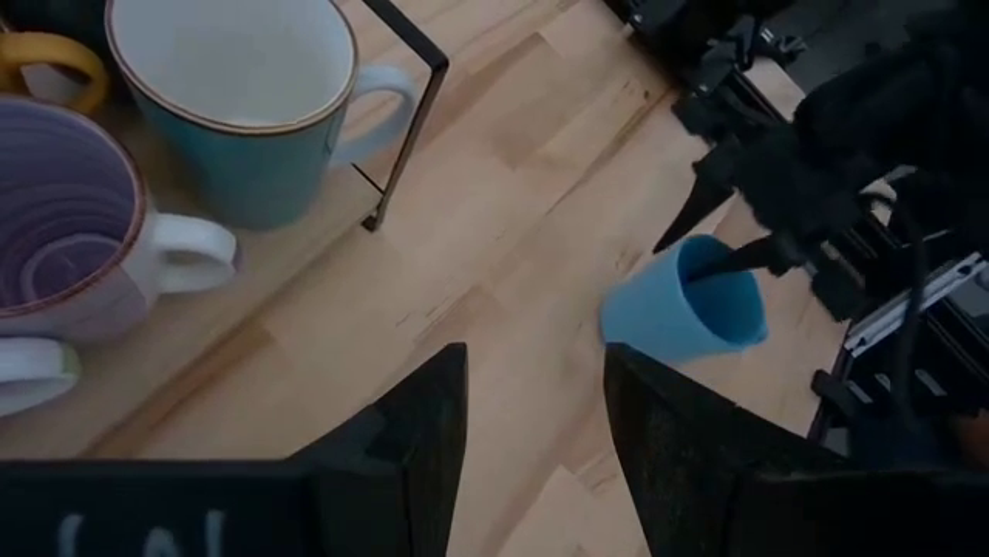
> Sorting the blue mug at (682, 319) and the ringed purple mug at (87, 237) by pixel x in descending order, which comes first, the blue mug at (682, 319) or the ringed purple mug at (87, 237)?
the blue mug
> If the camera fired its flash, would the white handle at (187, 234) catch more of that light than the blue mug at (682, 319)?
yes
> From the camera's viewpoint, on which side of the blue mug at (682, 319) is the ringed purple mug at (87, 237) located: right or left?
left
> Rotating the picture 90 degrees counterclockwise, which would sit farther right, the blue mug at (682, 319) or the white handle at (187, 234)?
the blue mug
